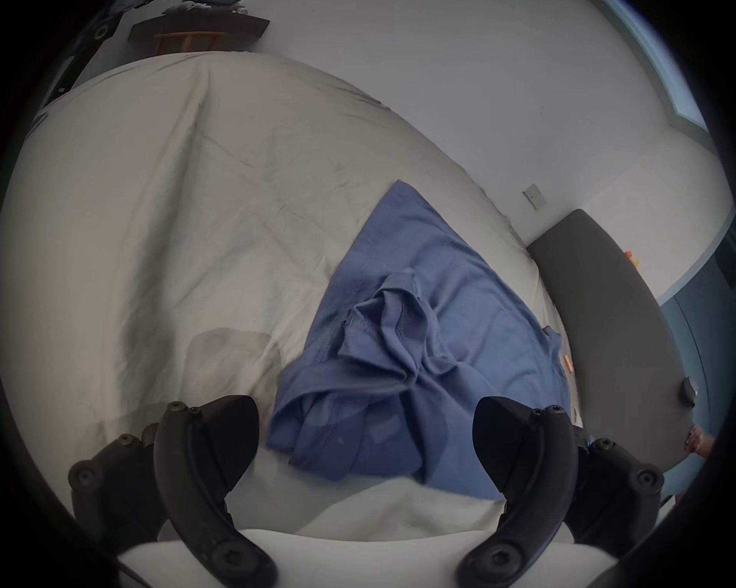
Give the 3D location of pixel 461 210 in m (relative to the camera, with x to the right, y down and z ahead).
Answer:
(0.222, -0.203, 0.467)

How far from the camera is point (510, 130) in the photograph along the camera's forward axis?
78.8cm

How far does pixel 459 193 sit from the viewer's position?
569mm

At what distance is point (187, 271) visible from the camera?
0.306 feet

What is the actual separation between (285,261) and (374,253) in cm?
8.1

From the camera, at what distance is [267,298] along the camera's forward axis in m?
0.12

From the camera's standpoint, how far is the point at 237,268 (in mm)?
114

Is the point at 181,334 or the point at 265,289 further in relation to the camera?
the point at 265,289

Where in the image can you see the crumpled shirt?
[398, 339]

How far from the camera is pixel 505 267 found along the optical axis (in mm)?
465

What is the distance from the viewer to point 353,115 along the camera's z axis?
0.43 metres

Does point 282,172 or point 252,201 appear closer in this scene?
point 252,201

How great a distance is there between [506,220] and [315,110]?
120.3 centimetres

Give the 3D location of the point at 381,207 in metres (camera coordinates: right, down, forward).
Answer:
(0.015, -0.100, 0.236)

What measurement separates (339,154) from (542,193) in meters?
1.38

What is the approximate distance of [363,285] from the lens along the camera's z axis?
16.4cm

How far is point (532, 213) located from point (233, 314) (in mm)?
1575

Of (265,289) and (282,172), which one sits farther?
(282,172)
